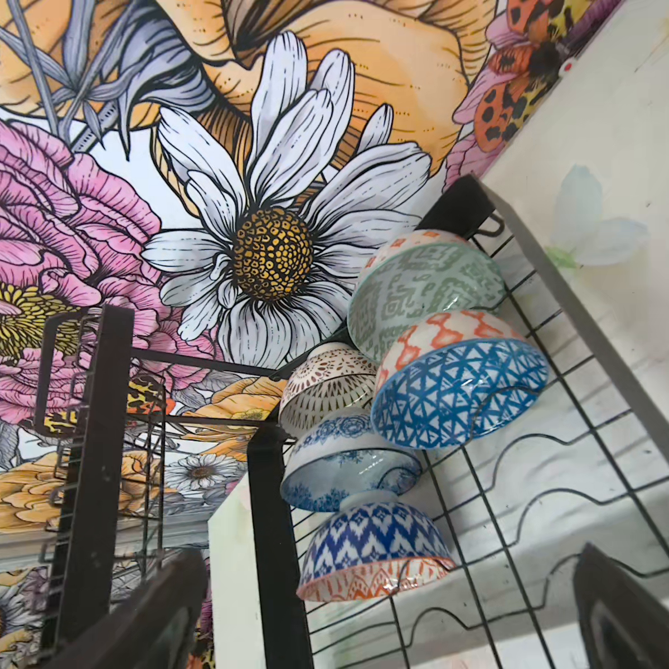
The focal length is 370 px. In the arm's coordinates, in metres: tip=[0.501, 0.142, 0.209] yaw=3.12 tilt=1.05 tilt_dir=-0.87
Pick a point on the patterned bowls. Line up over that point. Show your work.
Patterned bowls: pixel (460, 400)
Going straight down, the gripper lands at: (622, 504)
Offset right in the picture ~ -0.098 m
Offset up in the picture ~ 0.063 m
Picture right, in the arm's axes = (cos(yaw), sin(yaw)) = (cos(3.12), sin(3.12)) = (-1.000, 0.022)
Picture up, in the arm's axes = (-sin(yaw), cos(yaw)) = (-0.022, -1.000)
Move = offset right * picture right + offset up * picture up = -0.098 * (-1.000, 0.022) + 0.063 * (-0.022, -1.000) = (0.097, -0.065) m
New position = tip + move = (0.501, 0.142) + (0.097, -0.065) = (0.598, 0.077) m
Distance to move = sqrt(0.097**2 + (-0.065)**2) = 0.117 m
Already lined up (within 0.02 m)? 0.117 >= 0.02, so no
